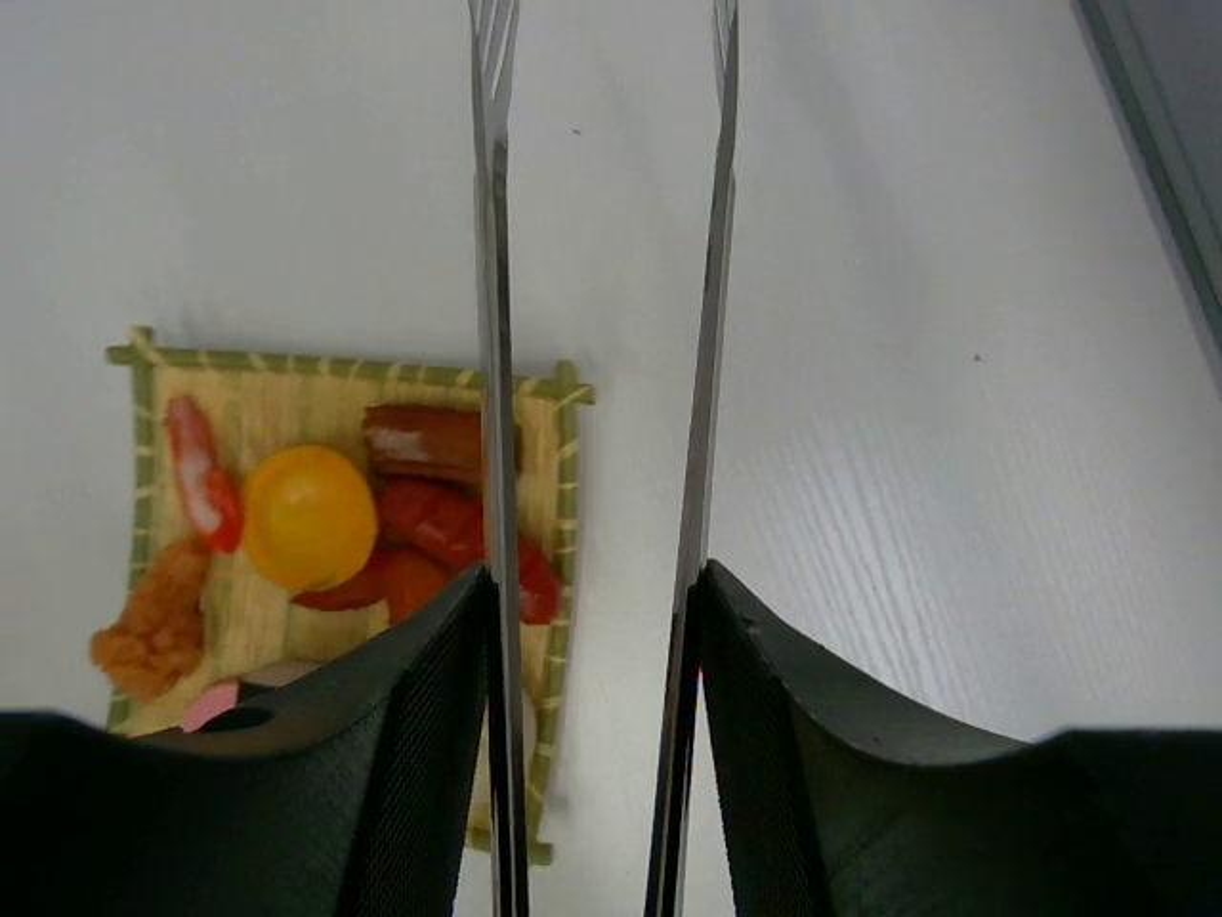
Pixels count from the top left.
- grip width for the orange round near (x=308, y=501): 5.8 cm
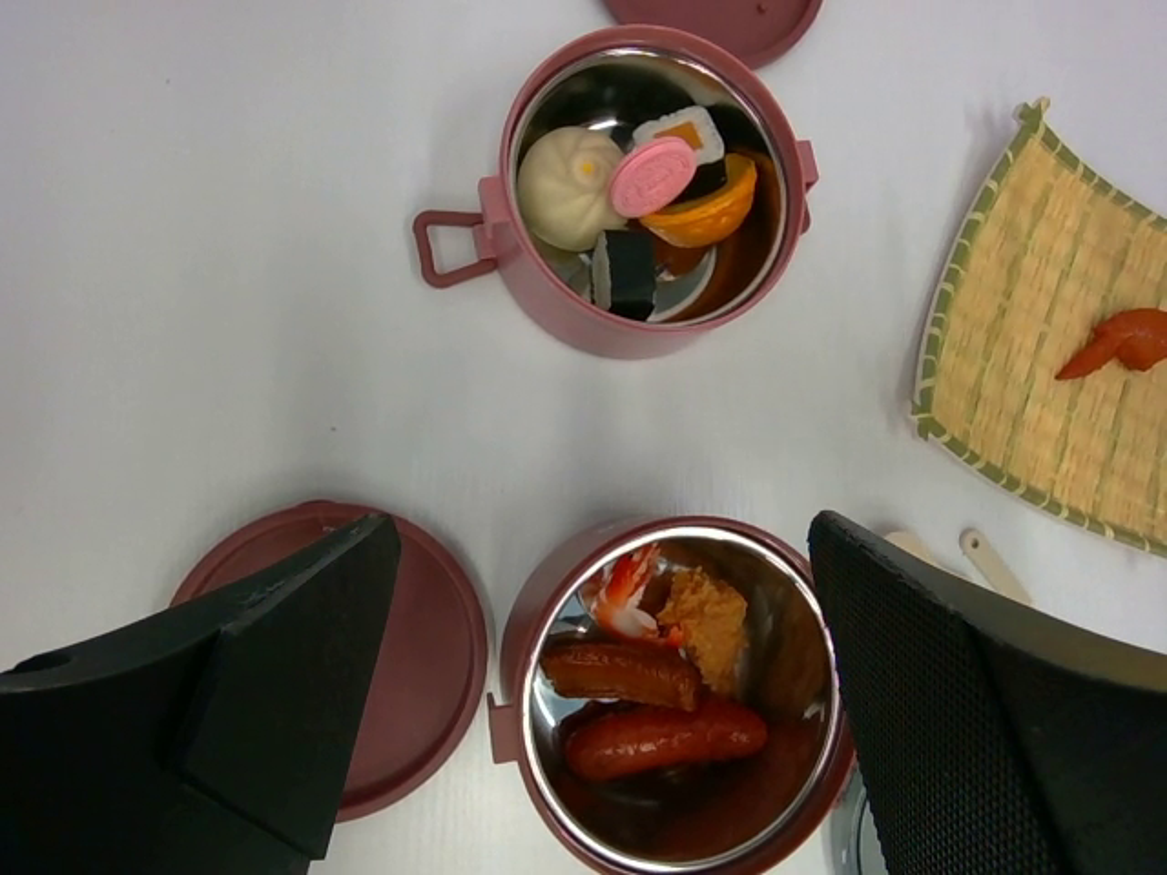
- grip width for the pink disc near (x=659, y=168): 4.4 cm
